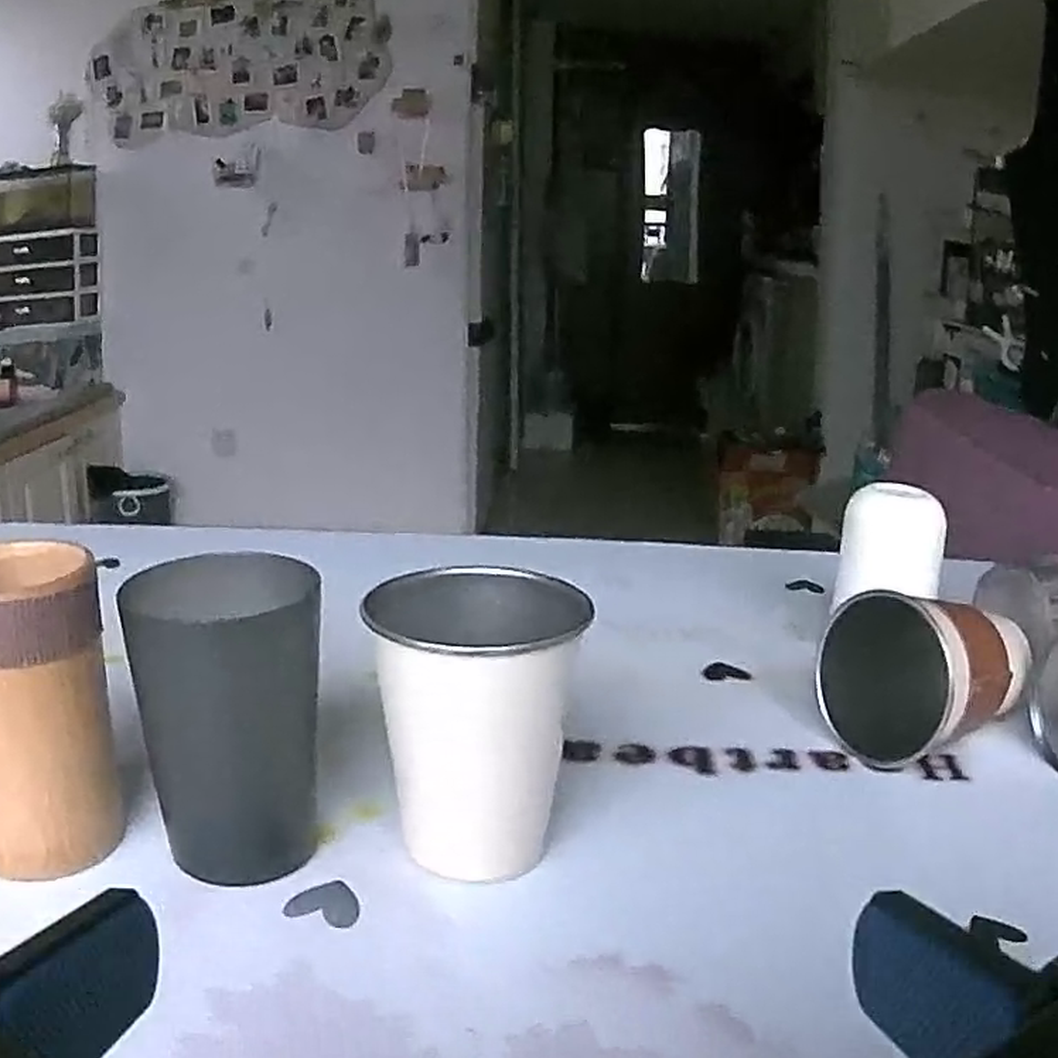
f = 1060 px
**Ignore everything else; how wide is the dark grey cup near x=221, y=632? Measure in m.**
0.063 m

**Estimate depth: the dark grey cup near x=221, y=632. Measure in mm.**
335 mm

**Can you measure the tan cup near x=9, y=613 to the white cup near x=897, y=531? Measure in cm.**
44.0 cm

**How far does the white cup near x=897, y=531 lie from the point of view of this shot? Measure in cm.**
54.5 cm

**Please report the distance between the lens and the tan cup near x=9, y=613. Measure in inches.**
13.1 in

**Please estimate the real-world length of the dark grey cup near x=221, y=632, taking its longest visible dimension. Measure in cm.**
12.5 cm

